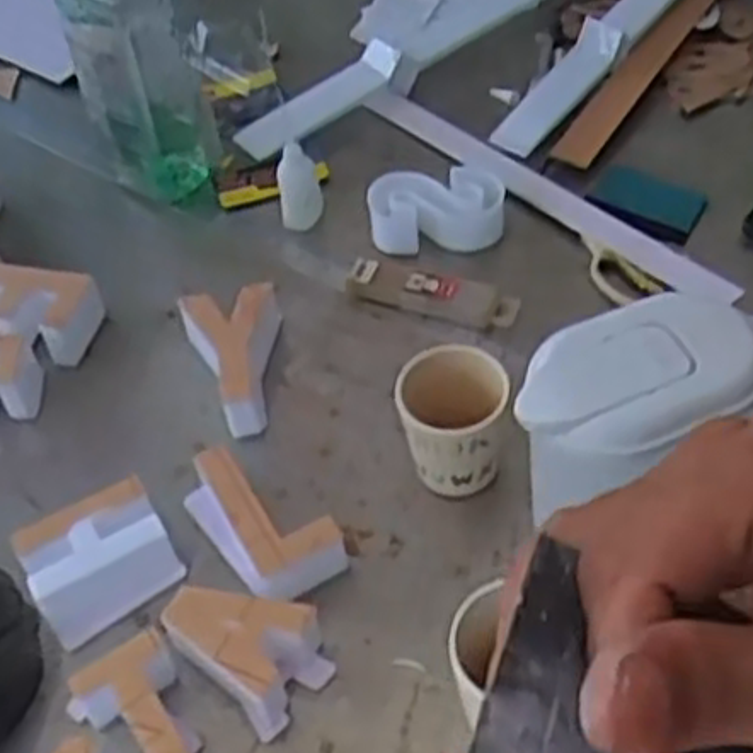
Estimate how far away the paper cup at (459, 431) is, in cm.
77.0
